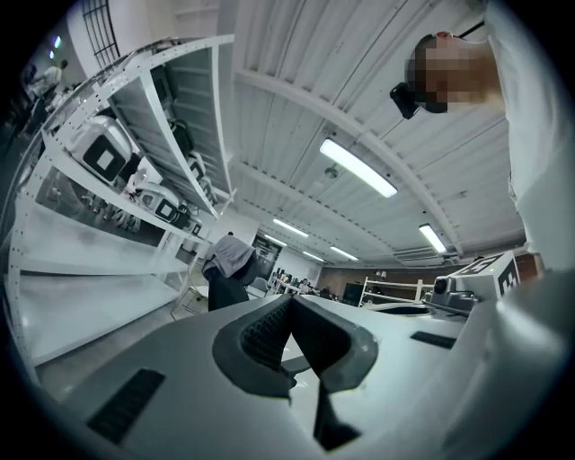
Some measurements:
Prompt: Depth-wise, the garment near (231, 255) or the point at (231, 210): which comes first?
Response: the garment near (231, 255)

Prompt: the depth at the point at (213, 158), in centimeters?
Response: around 127.4 centimeters

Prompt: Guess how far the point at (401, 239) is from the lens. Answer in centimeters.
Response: around 291.4 centimeters

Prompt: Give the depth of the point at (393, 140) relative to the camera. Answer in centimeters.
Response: around 121.7 centimeters

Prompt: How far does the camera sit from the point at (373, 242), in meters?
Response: around 3.388 meters

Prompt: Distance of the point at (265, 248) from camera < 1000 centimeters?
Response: yes

